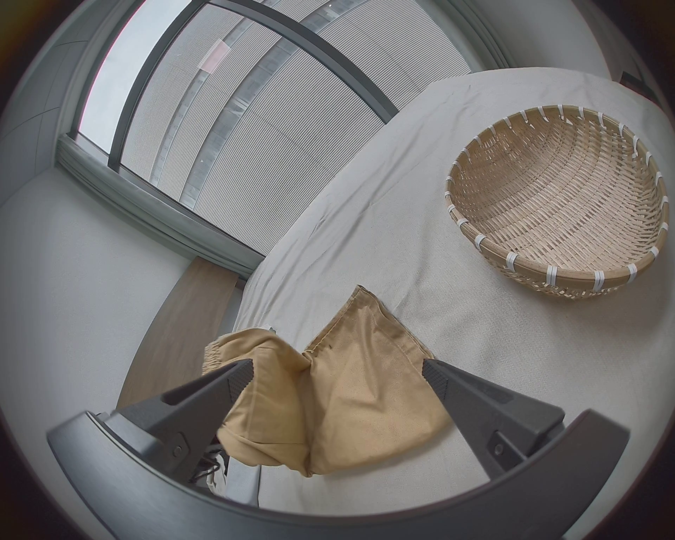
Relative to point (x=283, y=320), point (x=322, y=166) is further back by five hundred forty-two millimetres.
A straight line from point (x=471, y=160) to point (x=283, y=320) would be five hundred ninety-eight millimetres long.
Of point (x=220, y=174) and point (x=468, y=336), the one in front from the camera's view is point (x=468, y=336).
